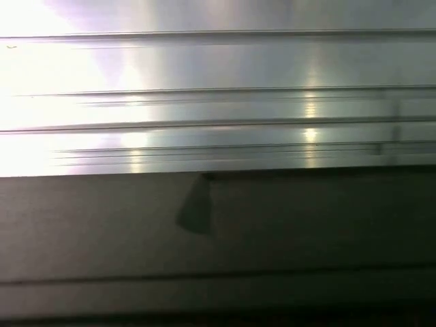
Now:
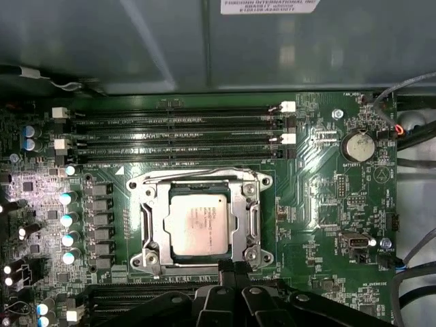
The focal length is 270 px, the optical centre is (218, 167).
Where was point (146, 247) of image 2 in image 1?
out of view
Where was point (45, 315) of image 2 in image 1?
out of view
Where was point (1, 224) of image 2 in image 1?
out of view
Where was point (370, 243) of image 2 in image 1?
out of view
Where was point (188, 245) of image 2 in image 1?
out of view
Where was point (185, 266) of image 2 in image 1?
out of view
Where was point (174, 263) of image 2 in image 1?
out of view
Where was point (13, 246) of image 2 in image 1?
out of view
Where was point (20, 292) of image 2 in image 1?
out of view
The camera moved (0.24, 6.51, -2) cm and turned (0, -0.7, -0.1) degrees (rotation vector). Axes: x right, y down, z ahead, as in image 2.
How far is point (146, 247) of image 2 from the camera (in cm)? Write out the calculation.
Match in image 1: out of view, so can't triangulate
Estimated depth ≈ 18.9 cm
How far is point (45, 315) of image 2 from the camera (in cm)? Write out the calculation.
Match in image 1: out of view, so can't triangulate
Estimated depth ≈ 18.8 cm
